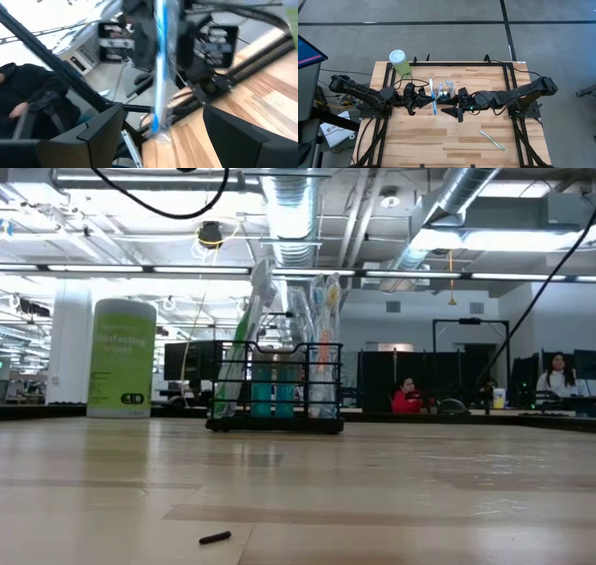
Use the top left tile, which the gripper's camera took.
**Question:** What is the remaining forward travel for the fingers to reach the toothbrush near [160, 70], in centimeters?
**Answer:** Something like 3.1 cm.

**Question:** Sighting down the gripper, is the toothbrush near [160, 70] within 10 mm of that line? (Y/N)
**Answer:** N.

